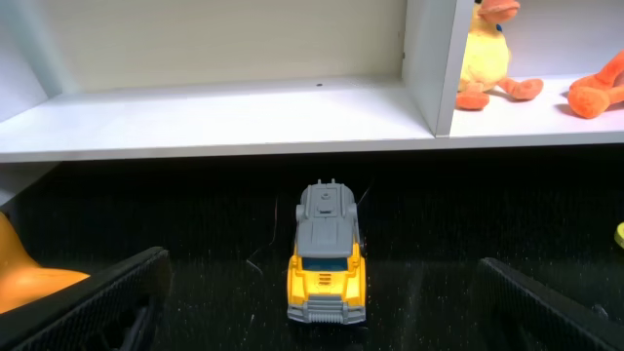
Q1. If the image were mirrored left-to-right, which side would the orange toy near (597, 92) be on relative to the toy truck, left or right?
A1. left

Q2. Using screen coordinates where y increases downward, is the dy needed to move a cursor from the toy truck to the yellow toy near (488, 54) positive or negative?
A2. negative

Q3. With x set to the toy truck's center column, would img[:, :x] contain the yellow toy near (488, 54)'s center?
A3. no

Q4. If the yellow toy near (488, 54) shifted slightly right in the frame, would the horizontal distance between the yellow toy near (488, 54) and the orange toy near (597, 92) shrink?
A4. yes

